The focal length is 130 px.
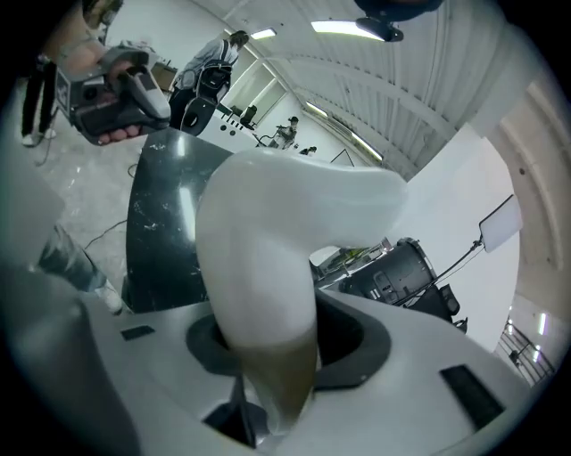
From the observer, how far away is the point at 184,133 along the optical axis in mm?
238

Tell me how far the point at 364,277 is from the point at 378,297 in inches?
9.83

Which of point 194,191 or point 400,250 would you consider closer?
point 194,191

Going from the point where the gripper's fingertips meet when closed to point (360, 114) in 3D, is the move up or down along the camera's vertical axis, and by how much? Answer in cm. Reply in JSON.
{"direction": "up", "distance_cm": 311.2}

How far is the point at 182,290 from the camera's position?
0.097 meters

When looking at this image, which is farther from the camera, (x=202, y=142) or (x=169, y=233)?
(x=202, y=142)

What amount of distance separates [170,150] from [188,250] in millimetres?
202

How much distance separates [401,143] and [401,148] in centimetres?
19.3

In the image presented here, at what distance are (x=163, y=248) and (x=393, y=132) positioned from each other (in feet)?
13.207

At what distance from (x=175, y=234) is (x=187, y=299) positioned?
70 mm

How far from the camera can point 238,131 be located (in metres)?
2.208

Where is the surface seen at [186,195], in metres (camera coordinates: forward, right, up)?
(0.161, -0.140, 0.040)

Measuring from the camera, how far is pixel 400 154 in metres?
2.618

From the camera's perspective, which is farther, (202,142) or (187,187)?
(202,142)

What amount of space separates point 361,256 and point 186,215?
50.0cm

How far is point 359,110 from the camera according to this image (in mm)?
2739

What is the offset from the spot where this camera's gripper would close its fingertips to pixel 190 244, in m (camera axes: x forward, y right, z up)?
(0.023, -0.099, 0.030)

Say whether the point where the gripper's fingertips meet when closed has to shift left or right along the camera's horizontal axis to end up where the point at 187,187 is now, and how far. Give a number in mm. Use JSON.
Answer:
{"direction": "left", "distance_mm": 140}

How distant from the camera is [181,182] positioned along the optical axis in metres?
0.167

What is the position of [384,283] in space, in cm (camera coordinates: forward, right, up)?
(110.3, 98.0, -59.9)

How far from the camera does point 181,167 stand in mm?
181

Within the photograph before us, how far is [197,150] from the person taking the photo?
241mm

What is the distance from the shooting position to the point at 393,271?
1095mm

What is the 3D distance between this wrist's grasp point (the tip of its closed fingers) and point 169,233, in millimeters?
126

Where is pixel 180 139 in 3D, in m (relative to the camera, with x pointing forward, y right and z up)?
(0.218, -0.229, 0.183)

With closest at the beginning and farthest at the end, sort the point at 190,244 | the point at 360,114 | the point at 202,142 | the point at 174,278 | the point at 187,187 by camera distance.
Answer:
the point at 174,278, the point at 190,244, the point at 187,187, the point at 202,142, the point at 360,114

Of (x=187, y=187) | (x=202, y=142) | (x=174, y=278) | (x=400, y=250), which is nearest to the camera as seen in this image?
(x=174, y=278)
